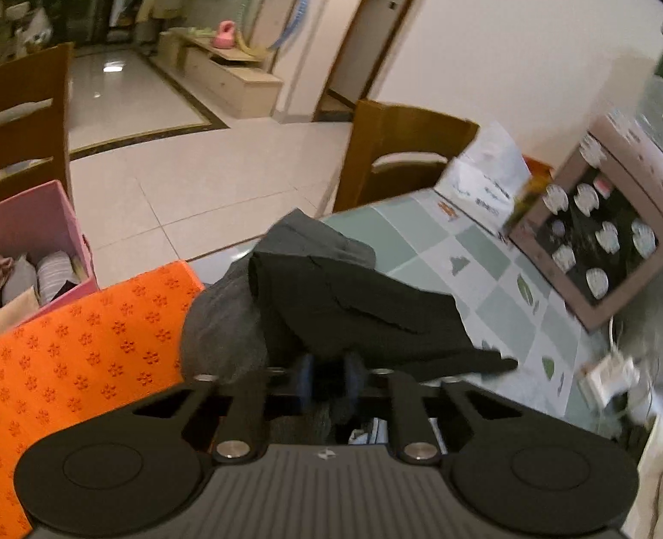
| depth to the surface at 582,186 | 41.3 cm |
| depth to the surface at 408,196 | 49.6 cm |
| depth to the surface at 471,170 | 52.0 cm |
